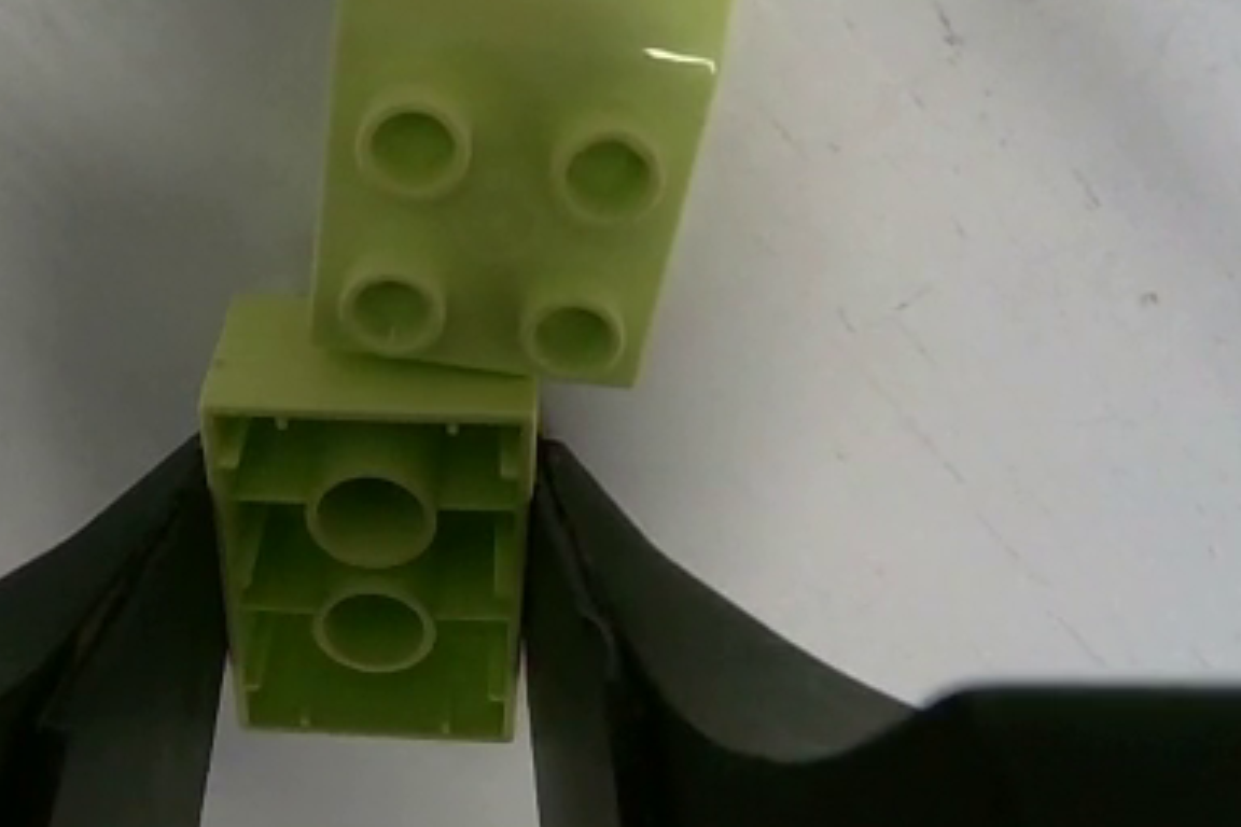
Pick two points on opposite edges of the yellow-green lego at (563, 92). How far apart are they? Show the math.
Real size: about 3.1 cm
Endpoints: (333, 60), (707, 112)
Size in the image = sqrt((707 - 333)^2 + (112 - 60)^2) = 378 px
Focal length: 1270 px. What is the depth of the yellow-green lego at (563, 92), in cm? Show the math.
Distance from the camera = focal length * real size / size in the image = 1270 * 3.1 / 378 = 10.4 cm
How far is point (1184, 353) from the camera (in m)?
0.14
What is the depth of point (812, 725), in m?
0.07
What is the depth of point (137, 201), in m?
0.13
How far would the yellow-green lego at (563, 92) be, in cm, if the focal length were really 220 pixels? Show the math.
Distance from the camera = focal length * real size / size in the image = 220 * 3.1 / 378 = 1.8 cm
